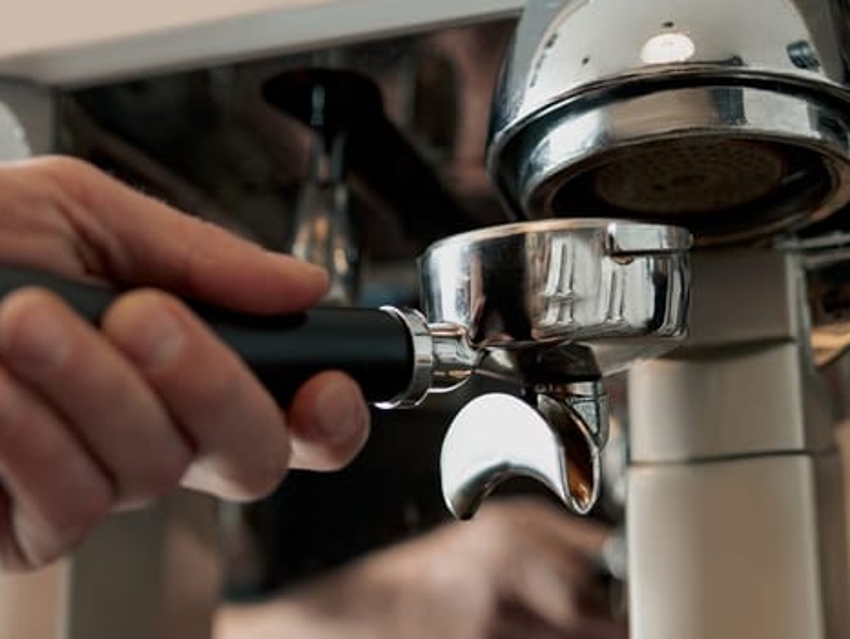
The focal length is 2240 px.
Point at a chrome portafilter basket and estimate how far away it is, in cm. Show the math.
Position in the image: (549, 342)
Opposite edges: (466, 517), (608, 219)
Size in pixels = √((608 - 466)² + (517 - 219)²) = 330 px
Actual size ≈ 7.8 cm
Distance = focal length × actual size / size in pixels = 2240 × 7.8 / 330 = 52.9 cm
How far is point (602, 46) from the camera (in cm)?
57.8
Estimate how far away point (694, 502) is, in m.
0.67
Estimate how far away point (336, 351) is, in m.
0.52
